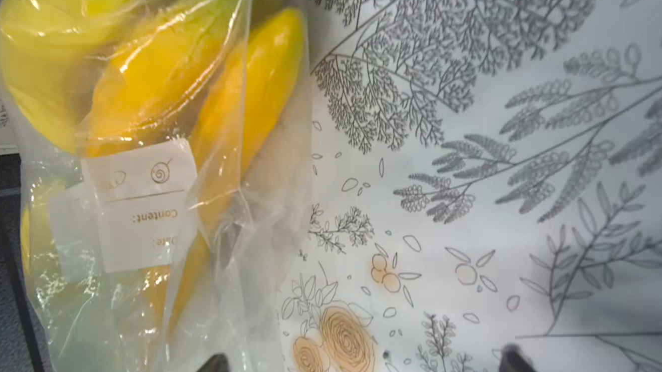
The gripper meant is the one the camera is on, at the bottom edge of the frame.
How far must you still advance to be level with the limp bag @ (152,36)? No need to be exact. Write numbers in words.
eight centimetres
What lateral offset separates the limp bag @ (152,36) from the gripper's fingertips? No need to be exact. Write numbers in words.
left: eight centimetres
